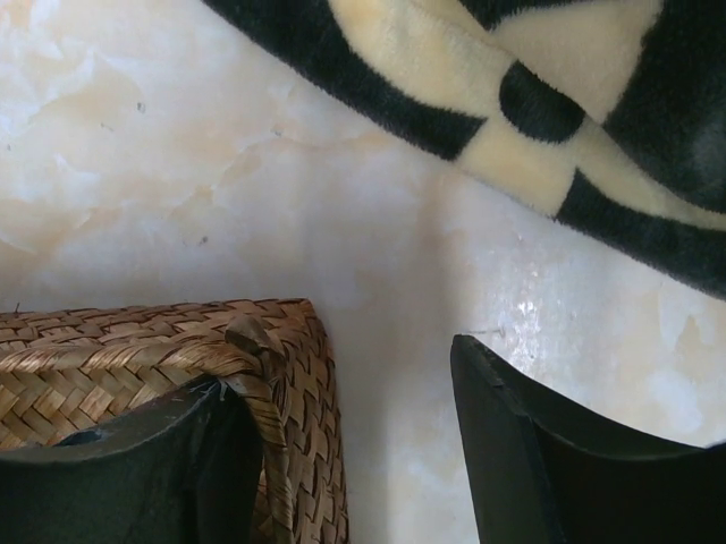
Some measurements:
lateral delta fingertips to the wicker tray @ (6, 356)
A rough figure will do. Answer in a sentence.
I need to move sideways to line up with the wicker tray @ (6, 356), and the move is 0.09 m to the left.

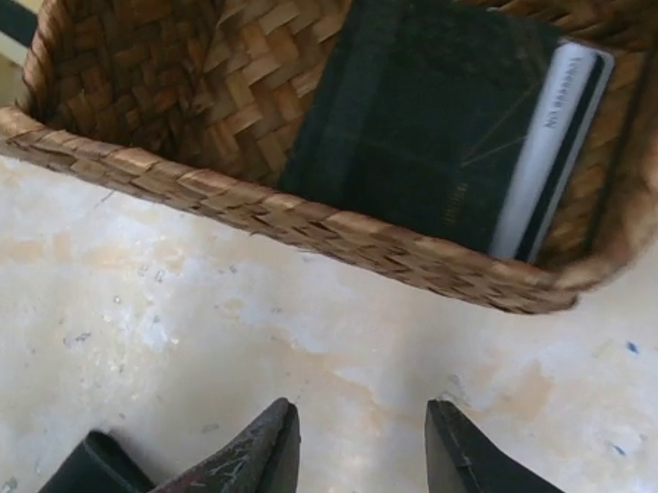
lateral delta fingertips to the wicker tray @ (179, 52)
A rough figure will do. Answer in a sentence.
I need to move sideways to line up with the wicker tray @ (179, 52), and the move is 0.06 m to the left.

